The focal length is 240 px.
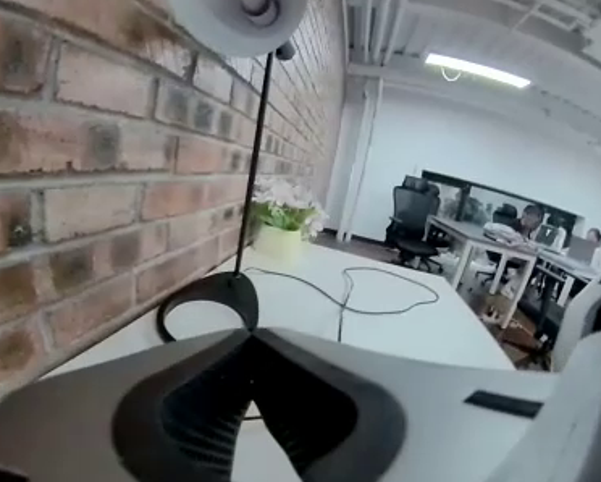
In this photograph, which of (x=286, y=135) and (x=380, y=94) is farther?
(x=380, y=94)

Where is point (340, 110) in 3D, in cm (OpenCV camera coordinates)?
(55.7, -163.8, 289.7)

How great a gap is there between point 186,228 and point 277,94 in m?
0.454

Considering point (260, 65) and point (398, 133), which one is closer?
point (260, 65)

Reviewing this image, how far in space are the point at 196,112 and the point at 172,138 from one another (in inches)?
2.42

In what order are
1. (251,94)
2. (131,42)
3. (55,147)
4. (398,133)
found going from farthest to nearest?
(398,133) > (251,94) > (131,42) > (55,147)

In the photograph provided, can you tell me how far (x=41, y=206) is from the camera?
0.409 ft

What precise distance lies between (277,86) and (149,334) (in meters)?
0.621

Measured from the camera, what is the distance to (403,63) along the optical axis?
2.733m

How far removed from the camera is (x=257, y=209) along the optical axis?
1.958ft

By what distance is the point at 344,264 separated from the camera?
71.1cm

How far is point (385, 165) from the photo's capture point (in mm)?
3559

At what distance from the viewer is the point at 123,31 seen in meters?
0.136

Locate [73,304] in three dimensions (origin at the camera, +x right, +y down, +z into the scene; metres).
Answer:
(-0.221, 0.074, 0.180)

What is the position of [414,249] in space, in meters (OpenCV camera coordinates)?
(1.186, 0.108, 2.546)

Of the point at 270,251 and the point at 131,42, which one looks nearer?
the point at 131,42

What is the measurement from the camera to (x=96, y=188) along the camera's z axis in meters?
0.174

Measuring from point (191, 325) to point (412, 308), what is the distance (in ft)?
1.502

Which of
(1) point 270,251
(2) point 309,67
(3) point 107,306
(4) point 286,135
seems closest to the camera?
(3) point 107,306

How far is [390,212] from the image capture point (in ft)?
12.220

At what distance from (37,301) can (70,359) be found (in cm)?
9.0

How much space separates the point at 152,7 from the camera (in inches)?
5.94

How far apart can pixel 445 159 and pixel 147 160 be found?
162.58 inches
